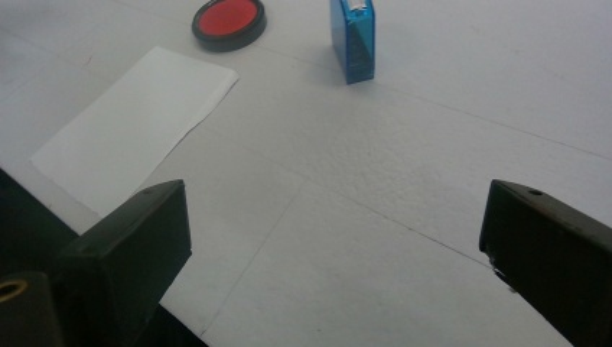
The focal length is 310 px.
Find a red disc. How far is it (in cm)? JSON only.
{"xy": [230, 15], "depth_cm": 28.6}
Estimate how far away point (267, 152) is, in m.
0.218
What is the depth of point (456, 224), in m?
0.174
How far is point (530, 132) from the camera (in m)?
0.195
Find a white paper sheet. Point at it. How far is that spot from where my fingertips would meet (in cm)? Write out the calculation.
Where the fingertips would meet: pixel (330, 191), depth: about 11.2 cm
White paper sheet: pixel (103, 155), depth: about 24.1 cm
Ahead = object depth - fingertip depth = 24.1 - 11.2 = 12.9 cm
Right of the fingertips: about -16.5 cm
Down from the fingertips: about -2.0 cm
Distance = sqrt(ahead^2 + right^2 + down^2) = sqrt(12.9^2 + (-16.5)^2 + (-2.0)^2) = 21.0 cm
